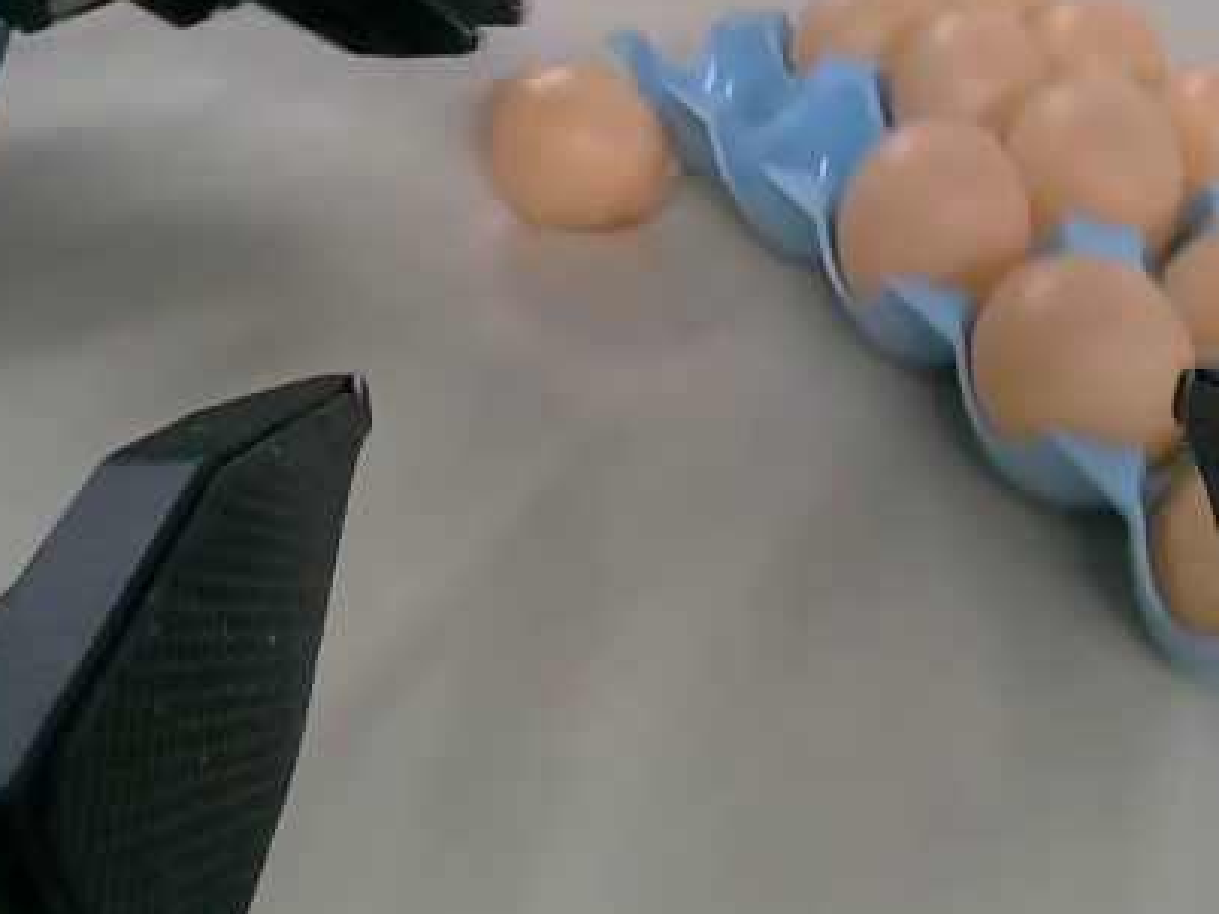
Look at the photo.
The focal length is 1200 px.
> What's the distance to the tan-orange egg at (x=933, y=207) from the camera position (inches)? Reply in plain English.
Along the camera's viewing axis, the tan-orange egg at (x=933, y=207) is 9.6 in out.
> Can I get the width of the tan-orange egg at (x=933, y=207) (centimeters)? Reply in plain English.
The estimated width of the tan-orange egg at (x=933, y=207) is 3.9 cm.
